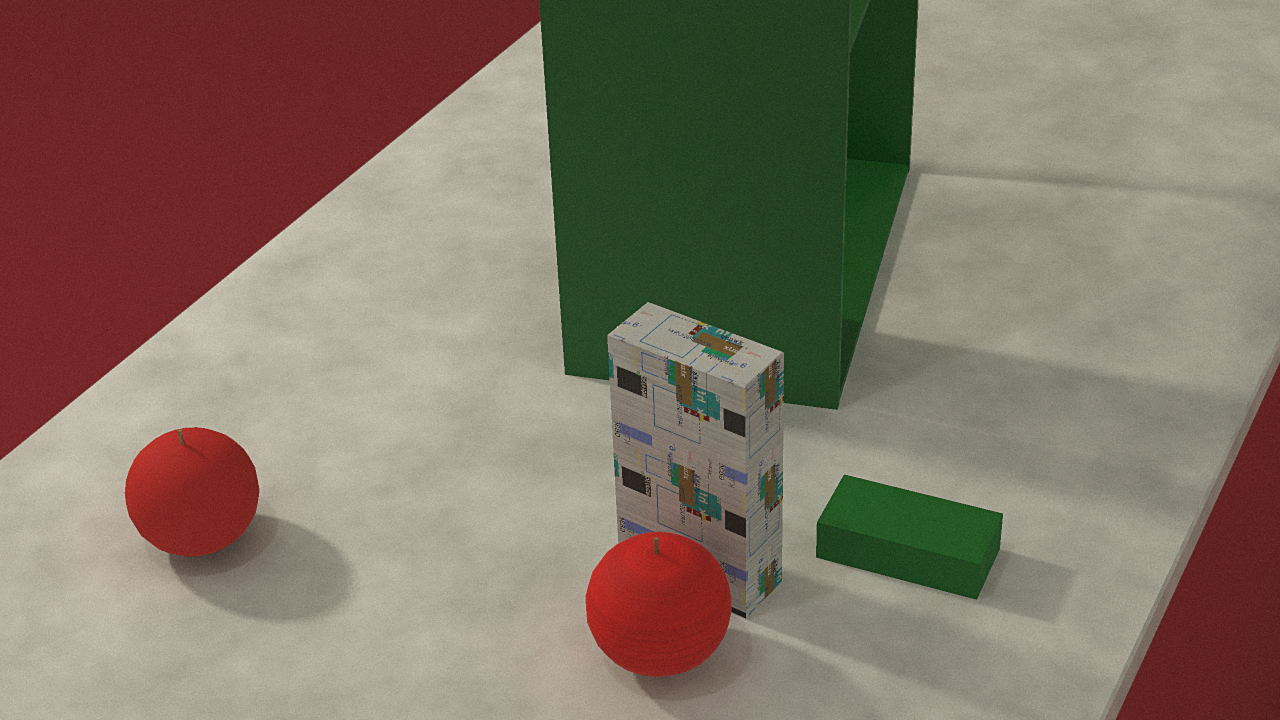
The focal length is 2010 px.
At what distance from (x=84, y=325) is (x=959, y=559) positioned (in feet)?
5.68

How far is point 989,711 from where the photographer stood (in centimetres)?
106.3

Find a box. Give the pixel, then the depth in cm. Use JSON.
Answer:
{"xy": [700, 443], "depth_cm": 107.4}

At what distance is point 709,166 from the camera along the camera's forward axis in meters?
1.20

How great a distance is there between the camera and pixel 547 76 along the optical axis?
3.914 ft

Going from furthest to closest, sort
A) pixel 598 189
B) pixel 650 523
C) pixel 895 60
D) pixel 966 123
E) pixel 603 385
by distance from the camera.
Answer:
pixel 966 123 → pixel 895 60 → pixel 603 385 → pixel 598 189 → pixel 650 523

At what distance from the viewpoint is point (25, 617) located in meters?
1.15

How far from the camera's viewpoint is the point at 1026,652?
1.10 m

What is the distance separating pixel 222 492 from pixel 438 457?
0.15m

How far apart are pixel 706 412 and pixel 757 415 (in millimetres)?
27

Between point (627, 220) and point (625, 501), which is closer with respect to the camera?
point (625, 501)

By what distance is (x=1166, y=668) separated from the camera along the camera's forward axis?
79.84 inches

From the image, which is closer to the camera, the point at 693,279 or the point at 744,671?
the point at 744,671

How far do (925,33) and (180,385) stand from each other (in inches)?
28.53

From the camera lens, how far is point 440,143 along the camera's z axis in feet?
5.18

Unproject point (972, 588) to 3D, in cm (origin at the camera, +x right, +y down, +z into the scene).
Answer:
(18.7, 12.8, 113.0)

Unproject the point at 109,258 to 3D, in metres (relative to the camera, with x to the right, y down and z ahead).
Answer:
(-0.719, -0.138, 2.724)

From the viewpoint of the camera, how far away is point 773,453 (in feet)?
3.56
